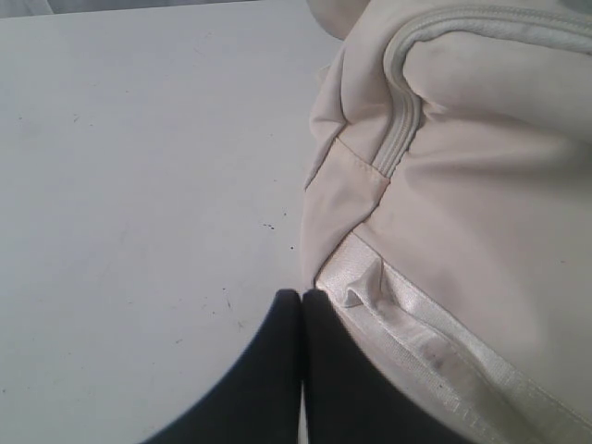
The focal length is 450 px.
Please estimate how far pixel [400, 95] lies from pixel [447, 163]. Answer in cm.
approximately 4cm
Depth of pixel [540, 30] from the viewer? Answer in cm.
approximately 15cm
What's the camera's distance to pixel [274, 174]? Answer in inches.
approximately 15in
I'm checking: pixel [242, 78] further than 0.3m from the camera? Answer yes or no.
yes
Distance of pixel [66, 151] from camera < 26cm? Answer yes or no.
no
